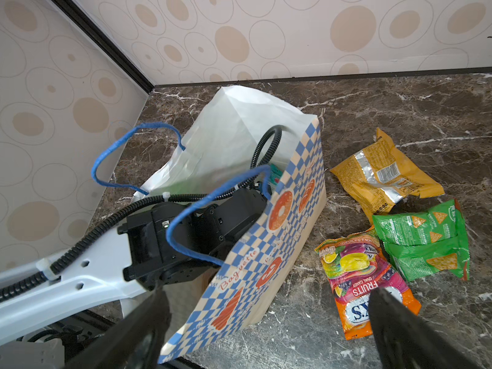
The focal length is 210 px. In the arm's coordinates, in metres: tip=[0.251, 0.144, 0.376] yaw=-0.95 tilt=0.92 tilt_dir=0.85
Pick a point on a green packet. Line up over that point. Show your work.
Green packet: at (425, 239)
Where the gripper would land: (321, 285)
Gap right in the picture ≈ 0.181 m
Gap up in the picture ≈ 0.066 m
Picture right, in the arm's axes = (cos(yaw), sin(yaw)) = (cos(-0.95), sin(-0.95)) = (0.582, -0.813)
Picture up, in the arm's axes = (-sin(yaw), cos(yaw)) = (0.813, 0.582)
Move = gap right · picture right + gap up · picture up = 0.181 · (0.582, -0.813) + 0.066 · (0.813, 0.582) = (0.159, -0.109) m
New position = tip + move = (0.251, 0.144) + (0.159, -0.109) = (0.410, 0.035) m
Distance to move = √(0.159² + (-0.109)²) = 0.193 m
Lined up already (within 0.02 m)? 0.193 ≥ 0.02, so no
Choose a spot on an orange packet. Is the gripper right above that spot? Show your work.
Orange packet: at (357, 268)
Where the gripper would land: (321, 285)
Gap right in the picture ≈ 0.070 m
Gap up in the picture ≈ 0.027 m
Picture right, in the arm's axes = (cos(yaw), sin(yaw)) = (cos(-0.95), sin(-0.95)) = (0.582, -0.813)
Picture up, in the arm's axes = (-sin(yaw), cos(yaw)) = (0.813, 0.582)
Move = gap right · picture right + gap up · picture up = 0.070 · (0.582, -0.813) + 0.027 · (0.813, 0.582) = (0.063, -0.041) m
New position = tip + move = (0.251, 0.144) + (0.063, -0.041) = (0.314, 0.103) m
Distance to move = √(0.063² + (-0.041)²) = 0.075 m
Lined up (within 0.02 m)? 0.075 ≥ 0.02, so no
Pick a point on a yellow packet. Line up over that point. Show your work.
Yellow packet: at (378, 176)
Where the gripper would land: (321, 285)
Gap right in the picture ≈ 0.134 m
Gap up in the picture ≈ 0.186 m
Picture right, in the arm's axes = (cos(yaw), sin(yaw)) = (cos(-0.95), sin(-0.95)) = (0.582, -0.813)
Picture up, in the arm's axes = (-sin(yaw), cos(yaw)) = (0.813, 0.582)
Move = gap right · picture right + gap up · picture up = 0.134 · (0.582, -0.813) + 0.186 · (0.813, 0.582) = (0.229, -0.001) m
New position = tip + move = (0.251, 0.144) + (0.229, -0.001) = (0.480, 0.143) m
Distance to move = √(0.229² + (-0.001)²) = 0.229 m
Lined up already (within 0.02 m)? 0.229 ≥ 0.02, so no
